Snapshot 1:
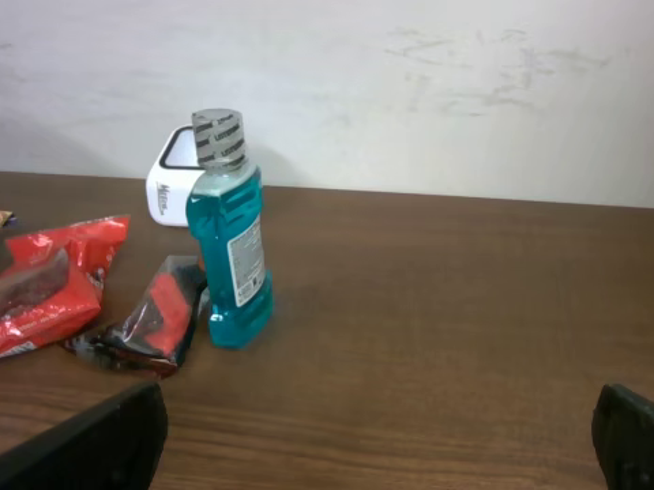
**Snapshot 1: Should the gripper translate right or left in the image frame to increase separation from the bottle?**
right

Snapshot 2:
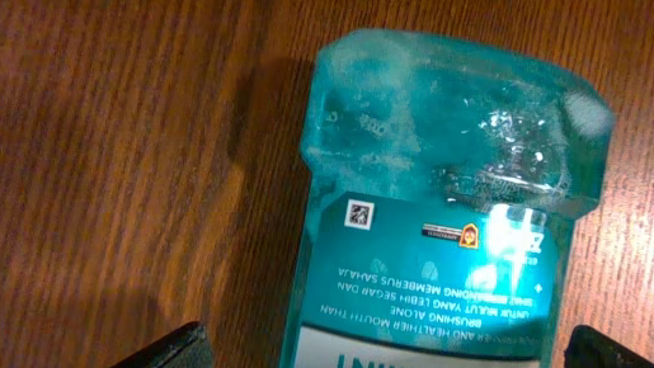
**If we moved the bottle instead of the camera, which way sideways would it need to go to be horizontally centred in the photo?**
left

